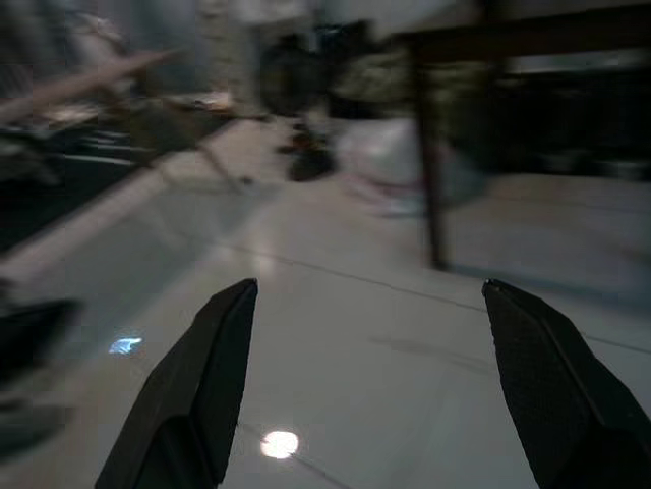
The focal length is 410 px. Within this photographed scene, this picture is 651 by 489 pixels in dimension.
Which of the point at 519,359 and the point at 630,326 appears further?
the point at 630,326

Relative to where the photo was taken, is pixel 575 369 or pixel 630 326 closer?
pixel 575 369

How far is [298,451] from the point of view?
33.36 inches

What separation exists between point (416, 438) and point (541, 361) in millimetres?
838

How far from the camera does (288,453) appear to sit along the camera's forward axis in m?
0.848

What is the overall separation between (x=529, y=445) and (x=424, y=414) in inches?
33.17

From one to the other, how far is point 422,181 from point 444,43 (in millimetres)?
311

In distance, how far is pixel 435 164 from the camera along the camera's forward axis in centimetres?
97.6

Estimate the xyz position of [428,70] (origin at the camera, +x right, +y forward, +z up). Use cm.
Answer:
(21.9, 87.7, 35.7)

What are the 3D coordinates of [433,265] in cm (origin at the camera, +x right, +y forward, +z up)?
(30.1, 115.2, -7.4)

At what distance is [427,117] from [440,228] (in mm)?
302

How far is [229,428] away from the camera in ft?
0.267

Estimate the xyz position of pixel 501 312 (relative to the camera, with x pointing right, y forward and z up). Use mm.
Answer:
(42, 98, -17)

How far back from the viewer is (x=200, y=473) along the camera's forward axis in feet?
0.237

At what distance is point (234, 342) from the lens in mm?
85

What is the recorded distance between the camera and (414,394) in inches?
34.57

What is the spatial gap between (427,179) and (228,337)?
960 mm

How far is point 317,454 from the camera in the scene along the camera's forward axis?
0.836 meters

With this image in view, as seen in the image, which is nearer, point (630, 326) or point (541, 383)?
point (541, 383)

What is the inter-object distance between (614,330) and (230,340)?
1.044 m

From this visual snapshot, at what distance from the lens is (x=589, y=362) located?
7.5cm
